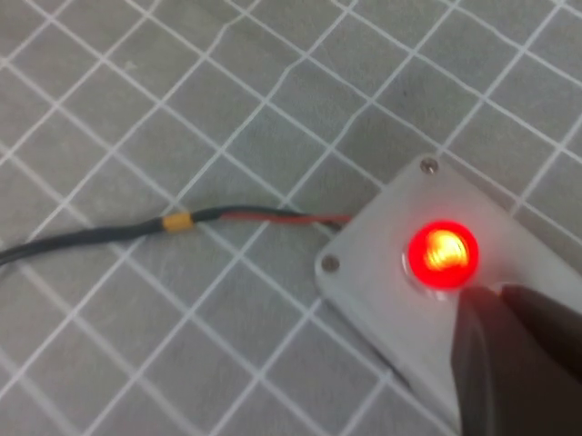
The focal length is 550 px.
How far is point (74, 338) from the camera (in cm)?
29.3
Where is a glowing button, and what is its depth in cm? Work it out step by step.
Pixel: (441, 255)
Edges: (416, 279), (471, 232)
Size in the image = sqrt((471 - 416)^2 + (279 - 232)^2) = 72 px
Actual size: about 2.8 cm
Depth = focal length * actual size / size in the image = 550 * 2.8 / 72 = 21.4 cm
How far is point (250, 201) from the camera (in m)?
0.309
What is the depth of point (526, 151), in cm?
30.4
